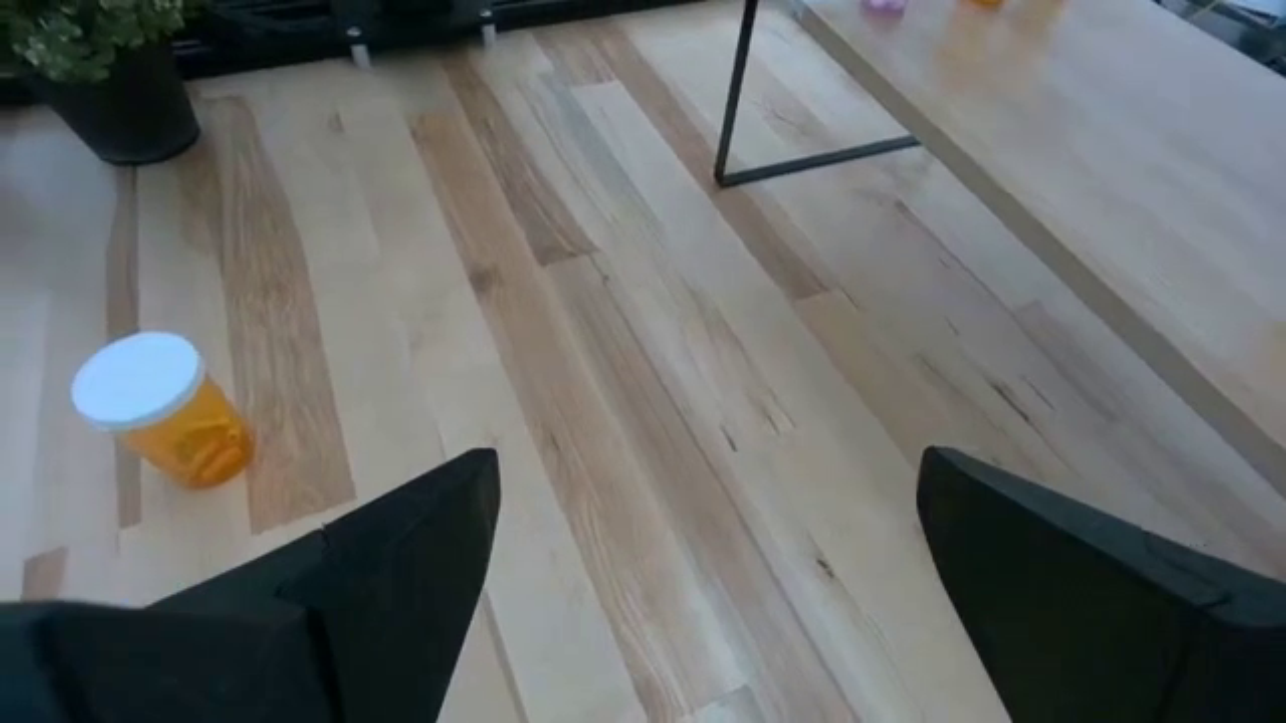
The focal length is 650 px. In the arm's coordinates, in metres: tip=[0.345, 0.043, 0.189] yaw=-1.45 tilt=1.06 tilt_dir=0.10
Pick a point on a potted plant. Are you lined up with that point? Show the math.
Potted plant: at (87, 47)
Where the gripper would land, going straight down: below the image
Error right in the image ~ -0.303 m
Error up in the image ~ 0.287 m
Image right, in the arm's axes = (cos(yaw), sin(yaw)) = (cos(-1.45), sin(-1.45)) = (0.121, -0.993)
Image up, in the arm's axes = (-sin(yaw), cos(yaw)) = (0.993, 0.121)
Move = error right * image right + error up * image up = -0.303 * (0.121, -0.993) + 0.287 * (0.993, 0.121) = (0.248, 0.336) m
New position = tip + move = (0.345, 0.043) + (0.248, 0.336) = (0.593, 0.379) m
Distance to move = sqrt(0.248**2 + 0.336**2) = 0.418 m
Lined up (within 0.02 m)? 0.418 >= 0.02, so no
